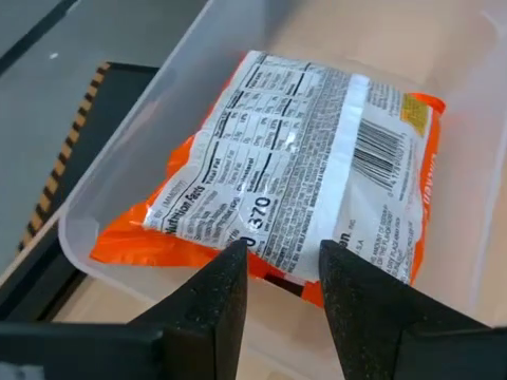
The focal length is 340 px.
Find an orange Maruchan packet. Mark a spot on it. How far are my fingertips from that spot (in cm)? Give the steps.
Where the fingertips would meet: pixel (281, 252), depth ≈ 11.0 cm
Orange Maruchan packet: pixel (300, 170), depth ≈ 12.4 cm
Forward = object depth − fingertip depth = 12.4 − 11.0 = 1.4 cm
Right of the fingertips ≈ 0.8 cm
Down from the fingertips ≈ -2.7 cm
Total distance = √(forward² + right² + down²) = √(1.4² + 0.8² + (-2.7)²) = 3.1 cm
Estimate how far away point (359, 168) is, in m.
0.126
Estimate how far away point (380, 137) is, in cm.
13.4
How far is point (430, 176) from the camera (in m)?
0.141
